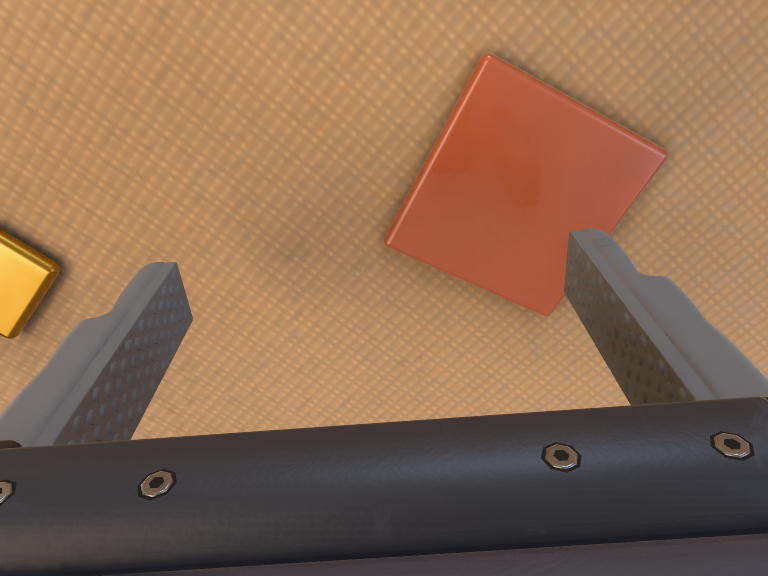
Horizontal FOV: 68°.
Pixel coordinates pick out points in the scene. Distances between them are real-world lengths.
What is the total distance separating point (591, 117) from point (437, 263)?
68 mm

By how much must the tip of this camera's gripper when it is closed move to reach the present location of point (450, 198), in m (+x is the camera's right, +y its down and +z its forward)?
(0.025, -0.026, 0.023)

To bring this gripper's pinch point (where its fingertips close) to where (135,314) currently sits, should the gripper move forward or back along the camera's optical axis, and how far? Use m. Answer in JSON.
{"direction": "back", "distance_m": 0.029}

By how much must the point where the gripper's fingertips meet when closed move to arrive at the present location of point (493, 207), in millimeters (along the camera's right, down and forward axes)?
(39, -24, 24)

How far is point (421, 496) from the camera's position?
6.6 centimetres

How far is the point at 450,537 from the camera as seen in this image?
6.1 centimetres

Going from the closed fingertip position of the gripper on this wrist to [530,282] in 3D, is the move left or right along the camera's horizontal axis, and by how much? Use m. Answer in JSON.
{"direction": "right", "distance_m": 0.055}

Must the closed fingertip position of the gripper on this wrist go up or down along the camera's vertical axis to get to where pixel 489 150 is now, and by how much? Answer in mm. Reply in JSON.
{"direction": "up", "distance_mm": 40}

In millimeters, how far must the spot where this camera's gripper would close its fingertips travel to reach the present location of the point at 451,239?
42

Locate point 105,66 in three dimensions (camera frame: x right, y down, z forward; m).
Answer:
(-0.084, -0.067, 0.169)

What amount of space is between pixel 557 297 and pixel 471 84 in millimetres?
83

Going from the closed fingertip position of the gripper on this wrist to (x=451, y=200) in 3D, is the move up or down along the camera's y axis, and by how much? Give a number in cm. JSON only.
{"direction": "up", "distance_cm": 2.6}

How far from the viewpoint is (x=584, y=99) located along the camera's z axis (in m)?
0.176

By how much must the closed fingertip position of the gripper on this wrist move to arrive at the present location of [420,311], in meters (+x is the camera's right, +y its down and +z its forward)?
(0.017, 0.012, 0.050)

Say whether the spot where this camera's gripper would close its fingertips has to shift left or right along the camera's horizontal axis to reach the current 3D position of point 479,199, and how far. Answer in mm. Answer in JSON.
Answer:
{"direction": "right", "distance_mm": 34}

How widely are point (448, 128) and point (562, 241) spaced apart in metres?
0.057

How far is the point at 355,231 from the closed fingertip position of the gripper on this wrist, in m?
0.038

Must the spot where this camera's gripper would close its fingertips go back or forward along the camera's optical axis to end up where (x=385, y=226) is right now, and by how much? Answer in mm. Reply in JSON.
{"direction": "forward", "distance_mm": 33}

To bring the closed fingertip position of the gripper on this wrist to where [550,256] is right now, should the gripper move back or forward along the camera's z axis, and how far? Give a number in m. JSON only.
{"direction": "forward", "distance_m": 0.034}

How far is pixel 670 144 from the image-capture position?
0.184 meters
